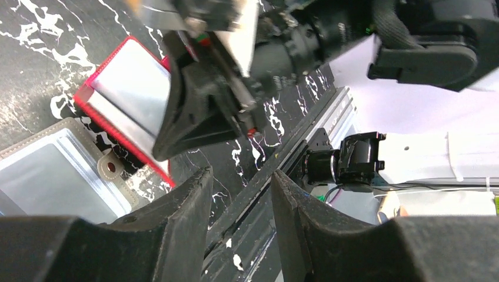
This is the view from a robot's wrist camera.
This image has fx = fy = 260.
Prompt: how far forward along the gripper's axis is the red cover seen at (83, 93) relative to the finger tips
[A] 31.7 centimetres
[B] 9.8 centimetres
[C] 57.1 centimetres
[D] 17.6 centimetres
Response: B

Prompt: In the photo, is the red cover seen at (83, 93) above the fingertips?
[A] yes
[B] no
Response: A

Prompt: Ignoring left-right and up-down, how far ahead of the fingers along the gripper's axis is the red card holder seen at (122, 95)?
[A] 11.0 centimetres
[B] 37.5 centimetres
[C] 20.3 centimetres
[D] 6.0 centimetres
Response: A

